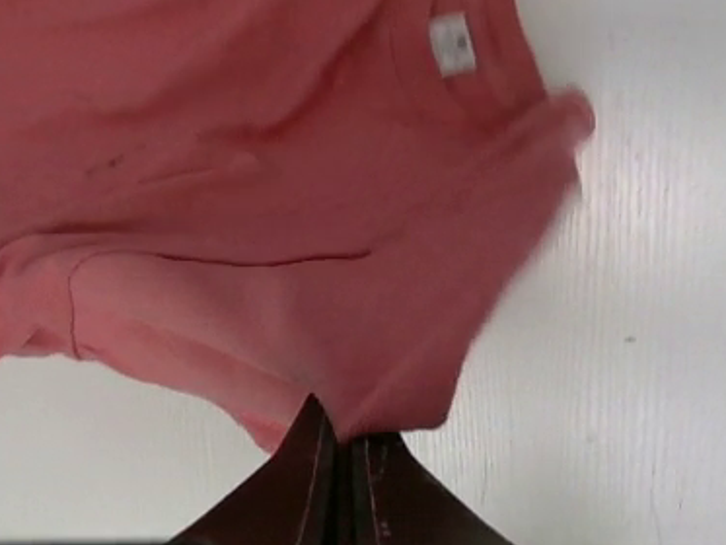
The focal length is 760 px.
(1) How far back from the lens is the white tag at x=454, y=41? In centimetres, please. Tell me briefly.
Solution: I'd estimate 37.6 centimetres.
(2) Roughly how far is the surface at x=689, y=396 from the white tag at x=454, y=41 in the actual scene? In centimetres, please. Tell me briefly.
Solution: About 22.2 centimetres.
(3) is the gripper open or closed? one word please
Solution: closed
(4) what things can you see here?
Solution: a red shirt with a white tag, a pale table and the dark gripper.
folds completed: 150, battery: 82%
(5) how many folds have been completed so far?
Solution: 150 folds have been completed.
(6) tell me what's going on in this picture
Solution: a dark gripper is over a rumpled red shirt on a pale surface, with its tips at the edge of the fabric.
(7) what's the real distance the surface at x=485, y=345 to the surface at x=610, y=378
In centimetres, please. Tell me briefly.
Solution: I get 6.9 centimetres.
